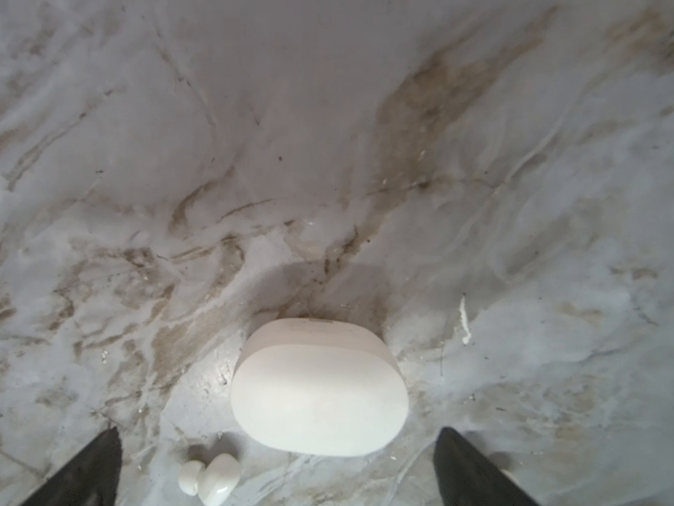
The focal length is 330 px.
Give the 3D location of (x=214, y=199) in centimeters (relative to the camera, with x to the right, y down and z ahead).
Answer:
(-4.4, -1.8, 11.2)

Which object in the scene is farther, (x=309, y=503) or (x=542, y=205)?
(x=309, y=503)

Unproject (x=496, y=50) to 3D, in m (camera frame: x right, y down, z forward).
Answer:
(0.047, -0.057, 0.111)

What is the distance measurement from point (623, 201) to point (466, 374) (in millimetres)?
76

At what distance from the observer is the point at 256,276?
121mm

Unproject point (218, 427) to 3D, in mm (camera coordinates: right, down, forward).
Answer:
(-52, 72, 137)

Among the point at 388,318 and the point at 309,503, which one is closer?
the point at 388,318

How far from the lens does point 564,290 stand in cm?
13.5

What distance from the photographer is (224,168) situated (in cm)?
11.0

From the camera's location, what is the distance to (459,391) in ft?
0.467

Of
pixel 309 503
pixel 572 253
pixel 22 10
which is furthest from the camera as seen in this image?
pixel 309 503

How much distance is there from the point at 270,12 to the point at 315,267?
0.257 ft

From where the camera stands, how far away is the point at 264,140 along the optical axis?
10.9 cm

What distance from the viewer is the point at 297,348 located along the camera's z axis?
10.3 cm

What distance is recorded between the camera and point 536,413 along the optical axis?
0.148 meters

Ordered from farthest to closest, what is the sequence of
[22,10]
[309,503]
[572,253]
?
[309,503]
[572,253]
[22,10]

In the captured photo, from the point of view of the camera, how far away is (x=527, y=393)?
0.477 feet

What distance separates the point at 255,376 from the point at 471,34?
120 mm

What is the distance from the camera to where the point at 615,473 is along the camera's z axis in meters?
0.160

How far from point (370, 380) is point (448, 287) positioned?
1.76 inches

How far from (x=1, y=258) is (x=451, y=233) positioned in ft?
0.559

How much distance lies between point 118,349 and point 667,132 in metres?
0.205

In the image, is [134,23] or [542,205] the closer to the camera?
[134,23]
